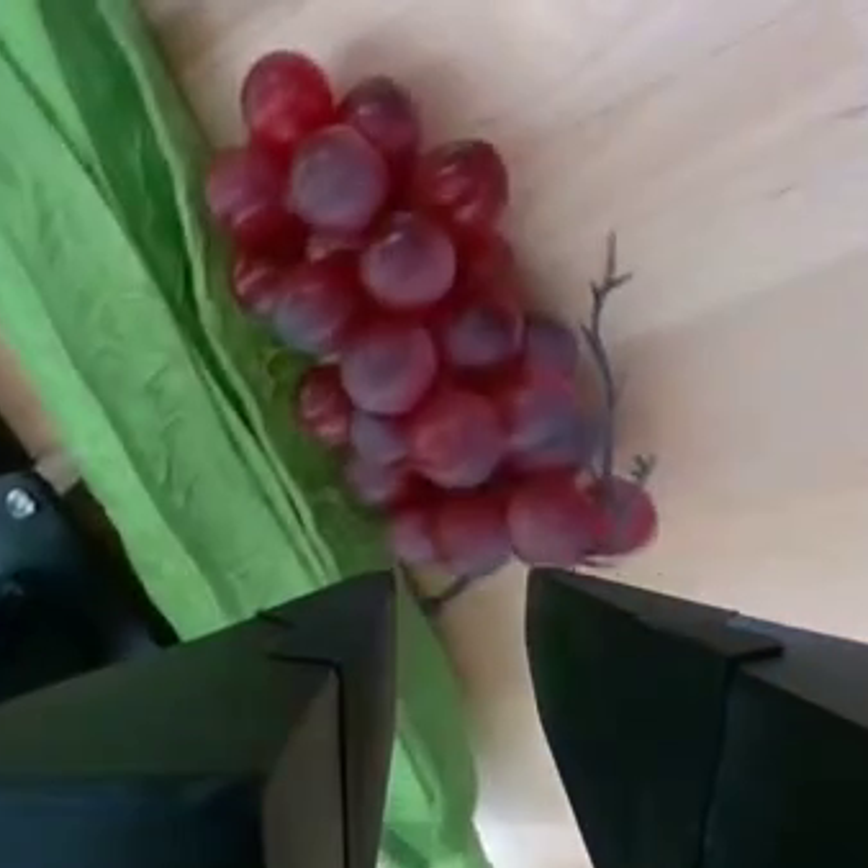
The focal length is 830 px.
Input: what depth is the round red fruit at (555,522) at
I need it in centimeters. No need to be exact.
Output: 18cm.
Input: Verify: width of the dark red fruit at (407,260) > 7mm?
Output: Yes.
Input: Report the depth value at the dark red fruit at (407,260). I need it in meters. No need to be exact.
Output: 0.15m.
